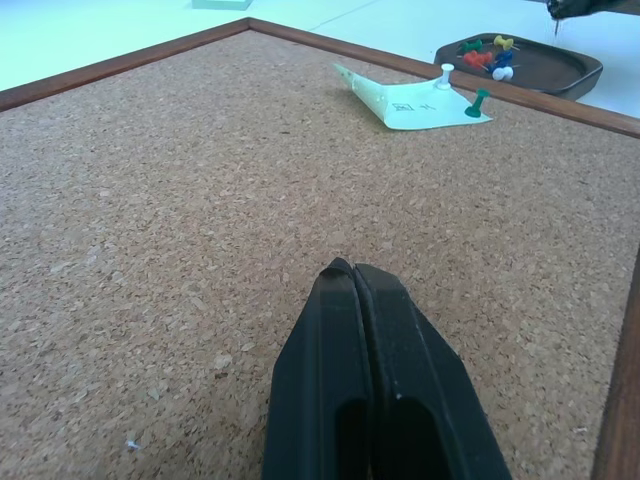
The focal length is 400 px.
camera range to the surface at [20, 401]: 8.7 cm
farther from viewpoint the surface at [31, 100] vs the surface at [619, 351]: The surface at [31, 100]
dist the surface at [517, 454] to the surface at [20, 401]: 11.0 cm
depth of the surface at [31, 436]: 8.2 cm
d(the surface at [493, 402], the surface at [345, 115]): 14.3 cm
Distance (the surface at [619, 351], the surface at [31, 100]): 26.1 cm
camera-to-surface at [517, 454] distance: 8.3 cm
